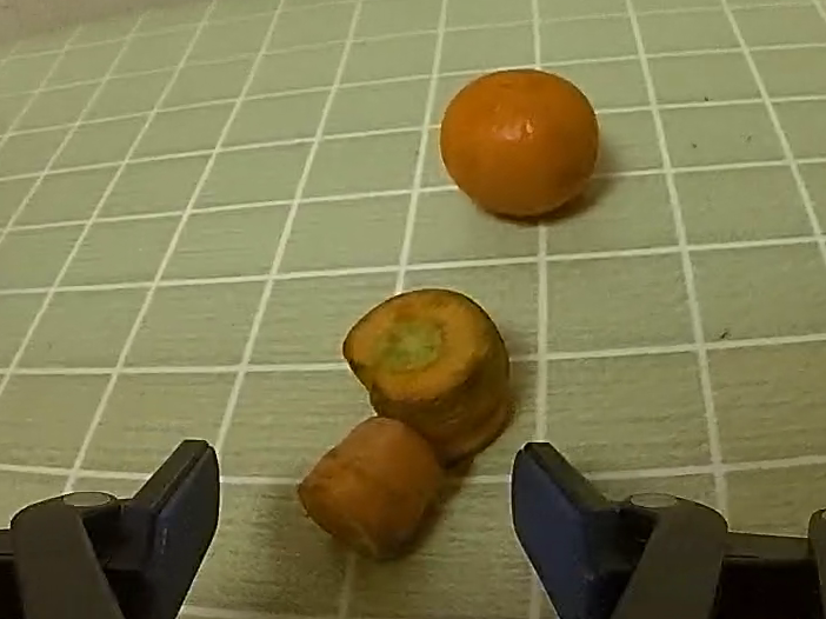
- I need the width of the whole mandarin seen at column 520, row 141. Use cm. Just the number.
= 4.3
